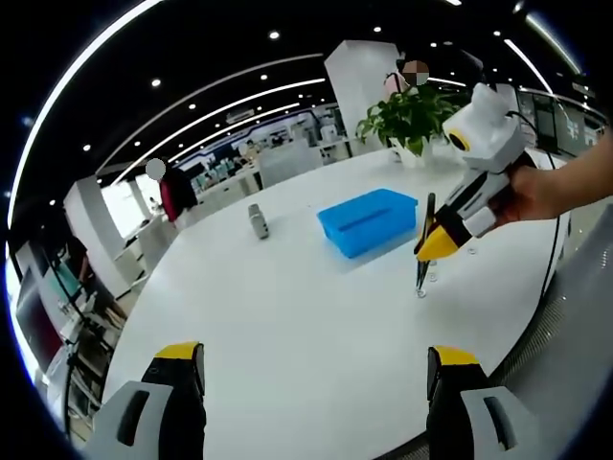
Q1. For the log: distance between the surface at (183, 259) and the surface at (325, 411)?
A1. 26.6 in.

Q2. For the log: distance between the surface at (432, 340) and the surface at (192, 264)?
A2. 24.8 in.

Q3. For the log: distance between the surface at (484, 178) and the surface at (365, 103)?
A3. 132.1 in.

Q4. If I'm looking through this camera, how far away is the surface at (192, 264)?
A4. 21.3 in.

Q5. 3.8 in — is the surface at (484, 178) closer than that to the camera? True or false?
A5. False.

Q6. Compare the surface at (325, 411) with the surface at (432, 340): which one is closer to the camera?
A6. The surface at (325, 411).

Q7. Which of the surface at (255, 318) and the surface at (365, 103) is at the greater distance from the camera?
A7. The surface at (365, 103).

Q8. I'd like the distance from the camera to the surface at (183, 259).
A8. 23.9 in.

